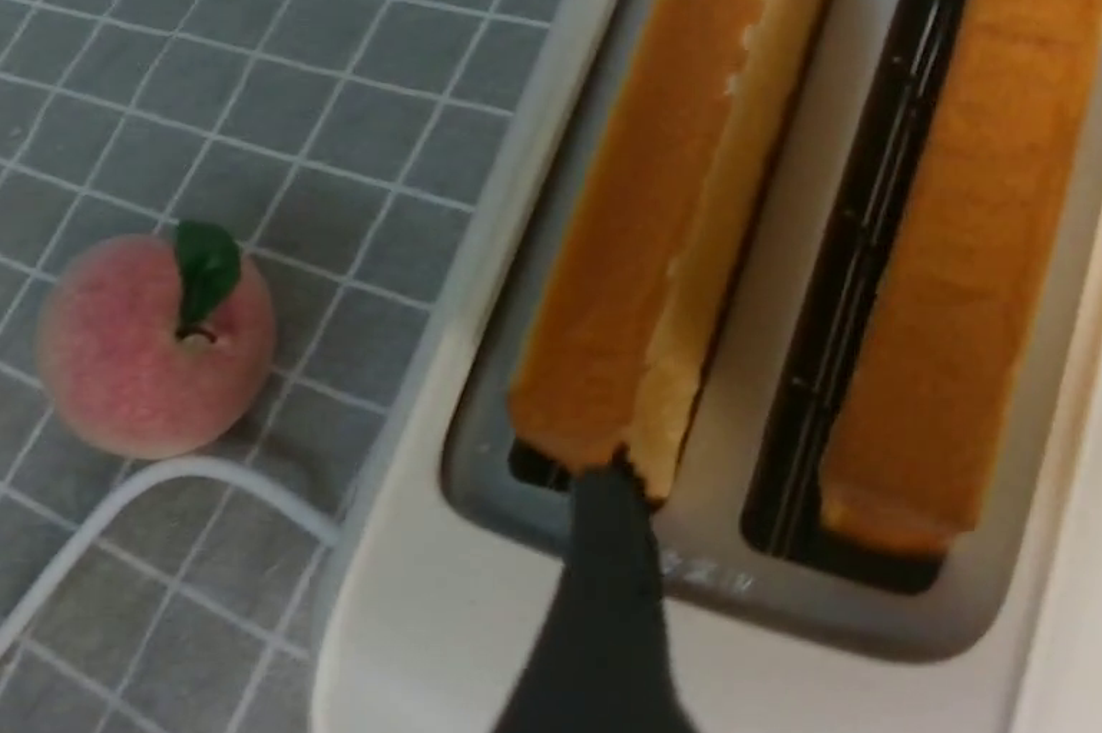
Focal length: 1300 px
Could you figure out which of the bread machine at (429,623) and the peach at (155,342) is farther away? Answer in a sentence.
Of the bread machine at (429,623) and the peach at (155,342), the more distant from the viewpoint is the peach.
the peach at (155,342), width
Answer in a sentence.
The real width of the peach at (155,342) is roughly 79 millimeters.
